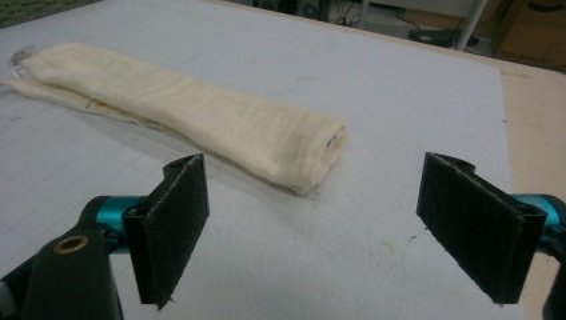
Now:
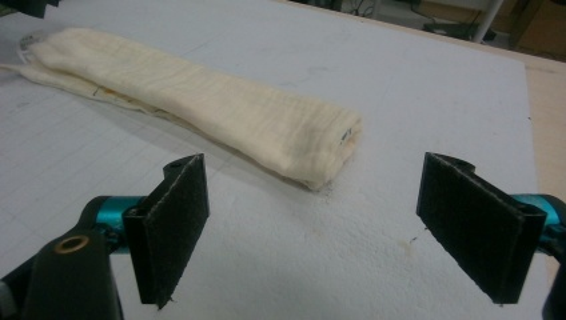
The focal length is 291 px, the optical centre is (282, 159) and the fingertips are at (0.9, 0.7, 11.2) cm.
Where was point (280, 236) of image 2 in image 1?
[270, 239]
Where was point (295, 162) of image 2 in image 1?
[283, 168]
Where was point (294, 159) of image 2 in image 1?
[282, 166]
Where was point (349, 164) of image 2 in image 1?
[334, 169]
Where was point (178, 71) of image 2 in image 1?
[169, 83]
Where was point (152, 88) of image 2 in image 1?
[144, 100]
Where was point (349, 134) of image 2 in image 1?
[333, 140]
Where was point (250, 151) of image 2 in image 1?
[239, 159]
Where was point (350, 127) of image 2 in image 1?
[335, 134]
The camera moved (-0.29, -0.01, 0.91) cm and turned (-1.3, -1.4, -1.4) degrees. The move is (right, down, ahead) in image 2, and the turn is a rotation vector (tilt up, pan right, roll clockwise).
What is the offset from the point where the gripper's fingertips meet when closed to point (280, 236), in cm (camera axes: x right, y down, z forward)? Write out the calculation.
Same point in image 1: (270, 239)
Lens distortion: small
Corrected for the turn = (270, 239) rotated by (1.3, 1.4, 1.4) degrees = (275, 232)
Disparity in x = 275 - 280 = -5 px, too small to triangulate
Depth by eye ~ 16.5 cm
Right of the camera = (x - centre x) * depth / focal length = (280 - 282) * 16.5 / 291 = -0.1 cm
Down from the camera = (y - centre y) * depth / focal length = (236 - 159) * 16.5 / 291 = 4.4 cm
Offset = (right, down, depth) - fingertips = (-0.1, 4.4, 16.5) - (0.9, 0.7, 11.2) = (-1.0, 3.7, 5.3) cm
Between the fingers? no
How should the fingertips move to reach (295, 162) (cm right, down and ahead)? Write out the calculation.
Same point in image 1: (283, 168)
Lens distortion: small
Corrected for the turn = (283, 168) rotated by (1.3, 1.4, 1.4) degrees = (290, 162)
Disparity in x = 290 - 295 = -5 px, too small to triangulate
Depth by eye ~ 18.2 cm
Right of the camera = (x - centre x) * depth / focal length = (295 - 282) * 18.2 / 291 = 0.8 cm
Down from the camera = (y - centre y) * depth / focal length = (162 - 159) * 18.2 / 291 = 0.2 cm
Offset = (right, down, depth) - fingertips = (0.8, 0.2, 18.2) - (0.9, 0.7, 11.2) = (-0.1, -0.5, 7.0) cm
Between the fingers? no
